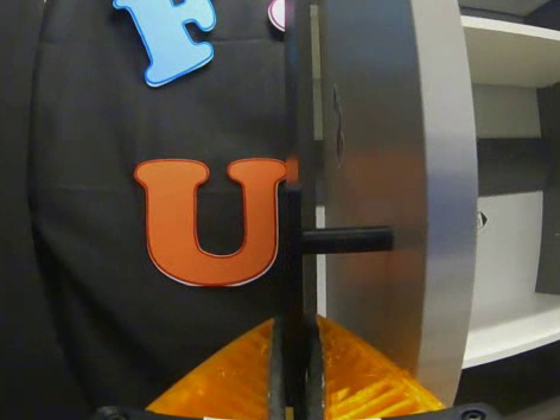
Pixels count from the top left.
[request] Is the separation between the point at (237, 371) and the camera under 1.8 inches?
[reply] No
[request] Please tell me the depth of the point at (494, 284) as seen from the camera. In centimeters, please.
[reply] Roughly 61.2 centimeters
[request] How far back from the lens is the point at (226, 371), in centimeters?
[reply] Roughly 10.9 centimeters
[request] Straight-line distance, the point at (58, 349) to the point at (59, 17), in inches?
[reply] Roughly 31.4 inches
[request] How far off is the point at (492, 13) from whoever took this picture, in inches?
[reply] Roughly 19.5 inches
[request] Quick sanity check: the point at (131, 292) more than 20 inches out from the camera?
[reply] Yes
